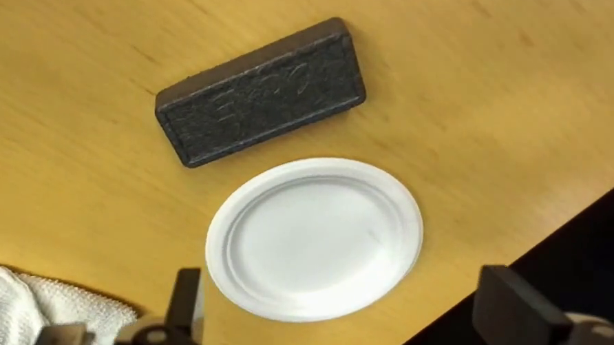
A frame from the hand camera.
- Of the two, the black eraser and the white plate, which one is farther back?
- the white plate
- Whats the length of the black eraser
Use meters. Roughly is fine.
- about 0.13 m
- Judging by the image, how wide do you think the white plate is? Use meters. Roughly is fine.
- about 0.17 m
